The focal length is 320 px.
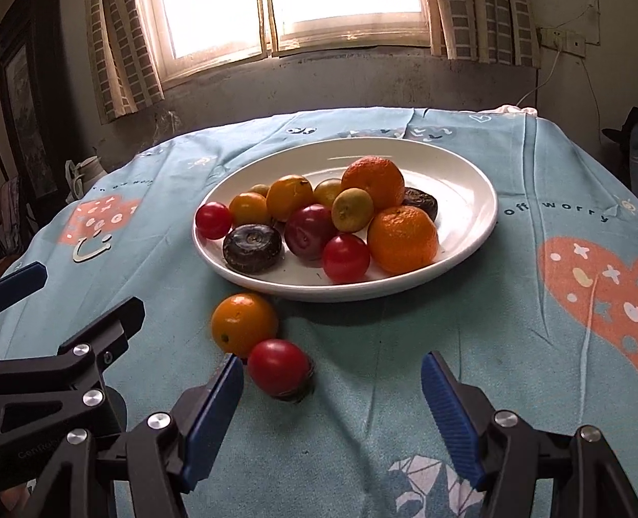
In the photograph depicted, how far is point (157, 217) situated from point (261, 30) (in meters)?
0.879

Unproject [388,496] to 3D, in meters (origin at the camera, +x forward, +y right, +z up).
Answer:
(0.097, 0.027, -0.094)

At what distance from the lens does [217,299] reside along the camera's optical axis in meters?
0.219

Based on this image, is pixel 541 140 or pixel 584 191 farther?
pixel 541 140

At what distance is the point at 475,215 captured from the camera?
222 millimetres

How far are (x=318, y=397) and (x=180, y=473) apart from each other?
0.100 meters

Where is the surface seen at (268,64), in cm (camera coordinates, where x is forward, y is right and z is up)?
(95.4, -18.5, 69.2)

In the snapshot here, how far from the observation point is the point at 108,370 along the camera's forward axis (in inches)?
7.03

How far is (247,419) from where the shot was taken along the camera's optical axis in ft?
0.474

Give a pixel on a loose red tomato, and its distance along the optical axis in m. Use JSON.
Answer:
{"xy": [279, 367], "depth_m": 0.144}

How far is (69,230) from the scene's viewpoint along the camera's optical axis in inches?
13.34

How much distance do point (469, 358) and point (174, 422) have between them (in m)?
0.141

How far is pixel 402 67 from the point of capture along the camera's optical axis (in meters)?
0.881

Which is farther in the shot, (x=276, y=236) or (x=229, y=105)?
(x=229, y=105)

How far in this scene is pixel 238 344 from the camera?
16.0 centimetres

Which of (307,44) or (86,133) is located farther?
(86,133)

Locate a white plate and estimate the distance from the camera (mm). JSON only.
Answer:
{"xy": [471, 193], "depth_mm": 246}

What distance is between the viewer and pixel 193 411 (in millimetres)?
79

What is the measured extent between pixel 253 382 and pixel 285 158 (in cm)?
26.2
